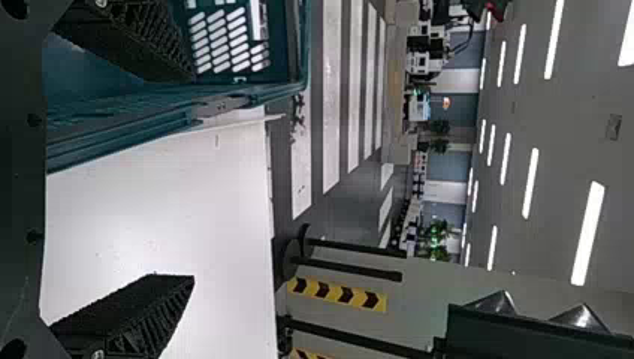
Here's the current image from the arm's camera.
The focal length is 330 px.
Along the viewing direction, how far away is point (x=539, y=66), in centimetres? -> The depth is 579.8 centimetres.
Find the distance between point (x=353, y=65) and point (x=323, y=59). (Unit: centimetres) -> 110.9 centimetres or so.
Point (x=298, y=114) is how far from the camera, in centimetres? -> About 256.0 centimetres.
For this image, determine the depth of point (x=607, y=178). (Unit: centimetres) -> It's about 320.5 centimetres away.
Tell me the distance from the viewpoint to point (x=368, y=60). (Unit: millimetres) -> About 4691 millimetres from the camera.
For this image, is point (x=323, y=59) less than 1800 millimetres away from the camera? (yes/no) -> No.
